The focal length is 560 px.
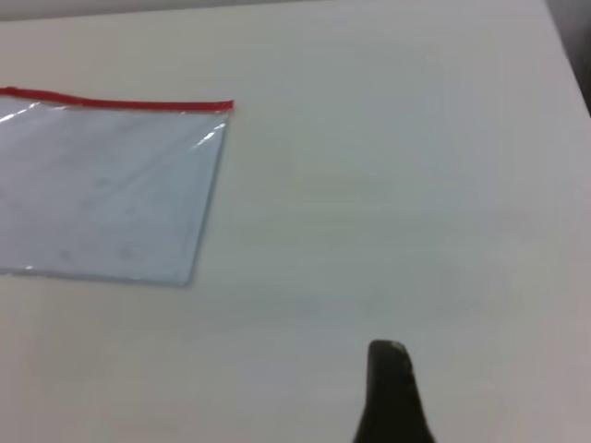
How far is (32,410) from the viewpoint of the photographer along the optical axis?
0.49m

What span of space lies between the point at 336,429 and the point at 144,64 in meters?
0.50

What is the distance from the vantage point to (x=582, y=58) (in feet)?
2.94

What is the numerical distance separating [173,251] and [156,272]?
0.03 m

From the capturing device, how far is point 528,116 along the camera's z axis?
2.008 ft

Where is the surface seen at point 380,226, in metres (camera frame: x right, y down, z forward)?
(0.089, 0.000, 0.555)

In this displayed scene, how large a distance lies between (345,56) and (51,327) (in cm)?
44.6

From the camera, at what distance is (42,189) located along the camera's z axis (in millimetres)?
614

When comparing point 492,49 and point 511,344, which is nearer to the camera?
point 511,344

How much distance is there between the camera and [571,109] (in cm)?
61.3

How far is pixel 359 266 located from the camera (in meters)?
0.54

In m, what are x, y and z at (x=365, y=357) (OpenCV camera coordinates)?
(0.065, 0.114, 0.489)

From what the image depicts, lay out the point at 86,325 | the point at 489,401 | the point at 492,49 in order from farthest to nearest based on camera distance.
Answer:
the point at 492,49
the point at 86,325
the point at 489,401

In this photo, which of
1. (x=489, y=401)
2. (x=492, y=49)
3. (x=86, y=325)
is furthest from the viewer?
(x=492, y=49)

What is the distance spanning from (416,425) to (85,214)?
0.56 meters

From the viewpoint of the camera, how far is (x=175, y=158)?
2.043 ft

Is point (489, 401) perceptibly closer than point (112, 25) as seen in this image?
Yes

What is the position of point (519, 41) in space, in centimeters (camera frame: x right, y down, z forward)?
(27.2, -21.9, 67.3)

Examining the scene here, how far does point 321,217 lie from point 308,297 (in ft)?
0.29

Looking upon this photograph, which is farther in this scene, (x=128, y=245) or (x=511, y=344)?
(x=128, y=245)

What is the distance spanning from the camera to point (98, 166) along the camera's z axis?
2.051ft

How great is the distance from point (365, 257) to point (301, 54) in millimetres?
293

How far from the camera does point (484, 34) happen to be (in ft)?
2.25
